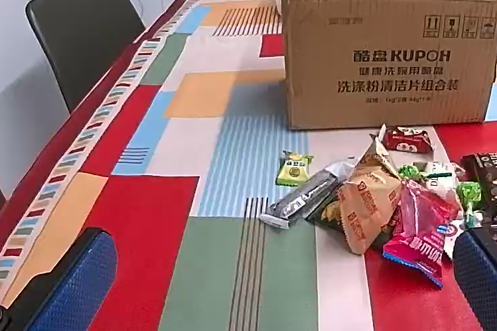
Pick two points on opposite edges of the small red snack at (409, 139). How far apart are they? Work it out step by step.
Real span ≈ 4.6 cm
Edge pixels: (384, 137), (430, 142)
Span in the image = √((430 - 384)² + (142 - 137)²) = 46 px
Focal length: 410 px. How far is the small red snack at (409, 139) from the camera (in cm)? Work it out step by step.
Distance from the camera = focal length × real span / span in the image = 410 × 4.6 / 46 = 41.0 cm
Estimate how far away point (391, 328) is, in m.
0.237
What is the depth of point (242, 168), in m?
0.395
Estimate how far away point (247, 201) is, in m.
0.353
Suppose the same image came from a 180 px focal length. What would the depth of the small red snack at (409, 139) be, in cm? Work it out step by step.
Distance from the camera = focal length × real span / span in the image = 180 × 4.6 / 46 = 18.0 cm
